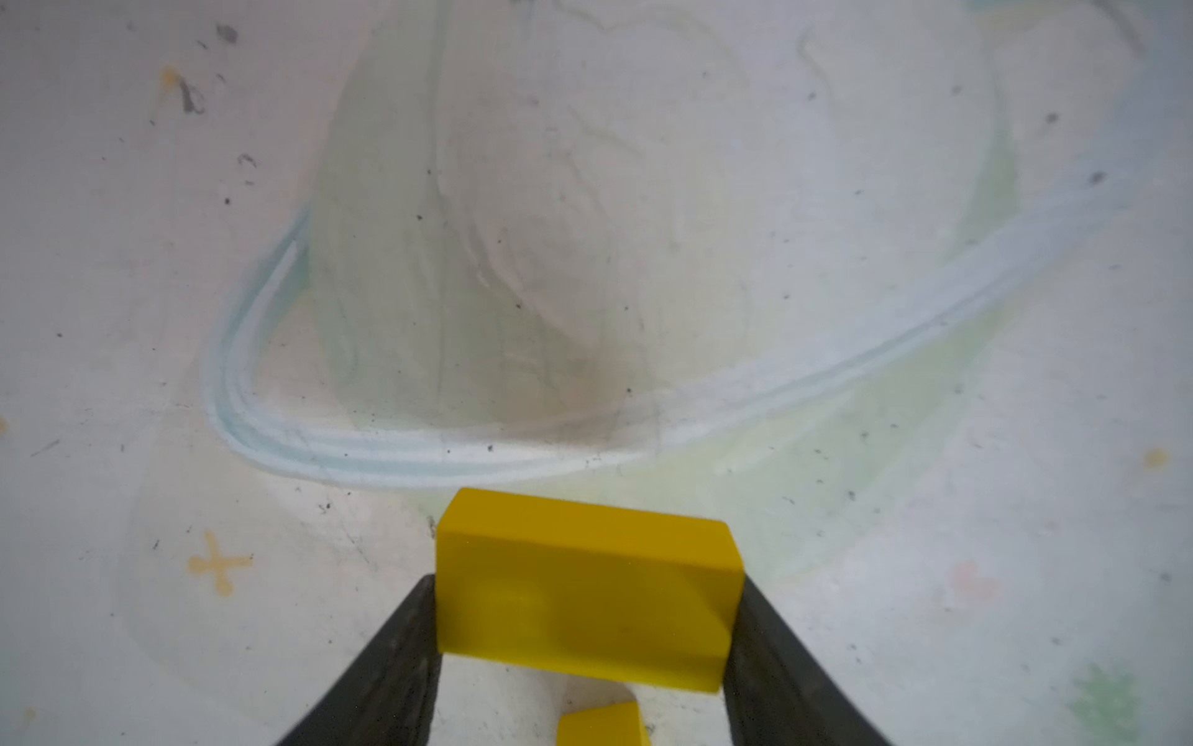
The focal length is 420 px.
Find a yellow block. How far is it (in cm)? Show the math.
Location: (581, 589)
Edge pixels: (436, 570), (735, 610)
Span in pixels = √((735 − 436)² + (610 − 570)²) = 302 px
True span ≈ 5.9 cm
Distance = focal length × true span ÷ span in pixels = 420 × 5.9 ÷ 302 = 8.2 cm
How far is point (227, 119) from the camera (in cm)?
11.7
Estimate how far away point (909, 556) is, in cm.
13.1
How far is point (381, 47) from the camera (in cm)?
11.1
